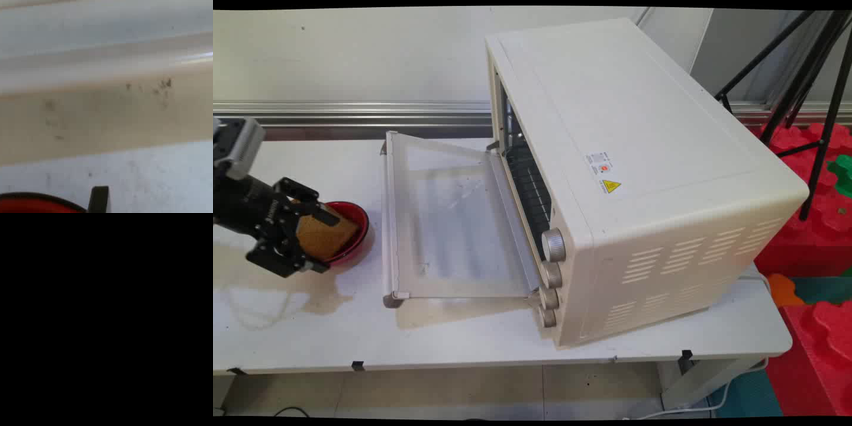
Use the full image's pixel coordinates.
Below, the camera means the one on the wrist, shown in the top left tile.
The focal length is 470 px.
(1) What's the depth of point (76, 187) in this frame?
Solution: Approximately 34.9 cm.
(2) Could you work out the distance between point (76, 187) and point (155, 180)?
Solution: About 6.0 cm apart.
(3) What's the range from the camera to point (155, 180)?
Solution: Its depth is about 34.6 cm.
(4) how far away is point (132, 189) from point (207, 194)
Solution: Around 5.5 cm, point to point.
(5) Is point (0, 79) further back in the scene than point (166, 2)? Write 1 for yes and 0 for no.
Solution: 0
